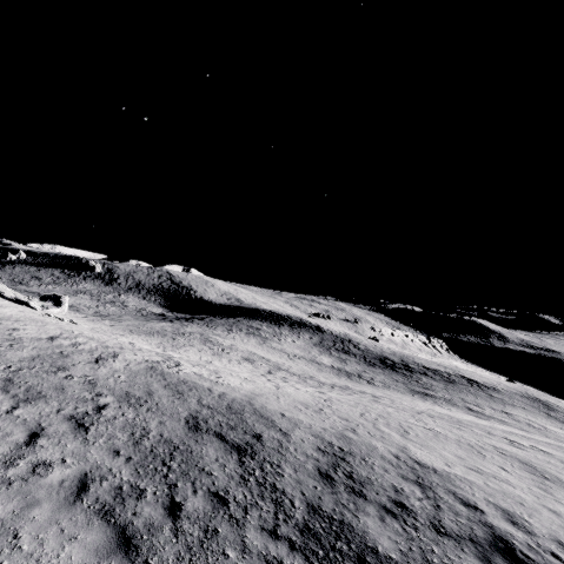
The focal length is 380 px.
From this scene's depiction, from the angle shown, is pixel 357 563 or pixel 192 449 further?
pixel 192 449

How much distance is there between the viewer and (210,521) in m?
7.54

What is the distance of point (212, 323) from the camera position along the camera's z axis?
71.6 meters

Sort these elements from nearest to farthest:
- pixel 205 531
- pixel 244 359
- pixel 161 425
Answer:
pixel 205 531 < pixel 161 425 < pixel 244 359

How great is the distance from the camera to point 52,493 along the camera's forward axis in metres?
7.23

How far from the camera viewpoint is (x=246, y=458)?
33.0ft

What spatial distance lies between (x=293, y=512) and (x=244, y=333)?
5673cm

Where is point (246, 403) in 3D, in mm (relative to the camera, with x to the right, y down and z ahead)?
(-1324, 4511, 14004)

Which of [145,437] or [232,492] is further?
[145,437]

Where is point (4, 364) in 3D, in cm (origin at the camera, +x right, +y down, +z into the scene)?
(-893, 269, 1199)

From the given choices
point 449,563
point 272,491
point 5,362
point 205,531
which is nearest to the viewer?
point 205,531

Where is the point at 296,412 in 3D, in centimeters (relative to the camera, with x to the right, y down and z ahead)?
(51, 499, 1445)

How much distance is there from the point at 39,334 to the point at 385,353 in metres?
65.9

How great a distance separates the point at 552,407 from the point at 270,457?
60.0m

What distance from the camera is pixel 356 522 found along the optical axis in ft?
27.6

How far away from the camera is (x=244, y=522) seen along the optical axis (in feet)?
25.3

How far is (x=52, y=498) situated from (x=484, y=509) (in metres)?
10.2

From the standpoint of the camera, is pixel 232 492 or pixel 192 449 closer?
pixel 232 492

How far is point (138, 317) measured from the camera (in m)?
69.3

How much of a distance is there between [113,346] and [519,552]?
55.6ft

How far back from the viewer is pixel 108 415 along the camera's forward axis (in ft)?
34.9

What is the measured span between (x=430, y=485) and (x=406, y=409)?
15.6 metres

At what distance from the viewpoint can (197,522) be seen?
24.4ft
